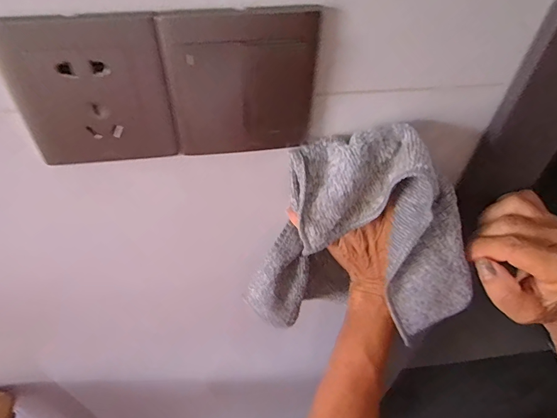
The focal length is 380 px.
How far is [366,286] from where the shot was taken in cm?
34.5

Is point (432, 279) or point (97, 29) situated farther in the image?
point (432, 279)

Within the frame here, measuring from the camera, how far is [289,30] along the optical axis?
208 mm

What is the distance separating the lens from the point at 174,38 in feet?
0.661

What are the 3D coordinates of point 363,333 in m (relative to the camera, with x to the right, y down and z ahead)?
(0.075, 0.110, 0.335)

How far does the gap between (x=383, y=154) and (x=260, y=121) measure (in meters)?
0.086

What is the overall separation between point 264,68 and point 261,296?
0.616 feet

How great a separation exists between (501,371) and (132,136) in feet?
4.157

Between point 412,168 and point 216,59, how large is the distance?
134 mm

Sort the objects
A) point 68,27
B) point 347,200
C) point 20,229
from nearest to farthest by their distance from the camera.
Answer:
1. point 68,27
2. point 347,200
3. point 20,229

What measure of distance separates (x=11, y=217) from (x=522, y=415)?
1366 millimetres

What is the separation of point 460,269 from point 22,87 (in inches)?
12.23

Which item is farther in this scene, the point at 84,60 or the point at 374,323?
the point at 374,323

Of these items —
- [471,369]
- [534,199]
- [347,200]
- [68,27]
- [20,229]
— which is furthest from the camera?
[471,369]

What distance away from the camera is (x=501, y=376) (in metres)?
1.115

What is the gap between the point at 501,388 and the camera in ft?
3.655

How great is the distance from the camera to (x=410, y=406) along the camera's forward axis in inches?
48.15

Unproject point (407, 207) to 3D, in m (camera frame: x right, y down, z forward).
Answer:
(0.089, -0.001, 0.270)

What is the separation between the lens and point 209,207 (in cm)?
73.1

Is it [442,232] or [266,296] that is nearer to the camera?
[442,232]

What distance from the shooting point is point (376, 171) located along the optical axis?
273 millimetres

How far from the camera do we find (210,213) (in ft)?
2.405

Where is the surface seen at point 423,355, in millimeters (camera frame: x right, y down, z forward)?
(465, 472, 1220)
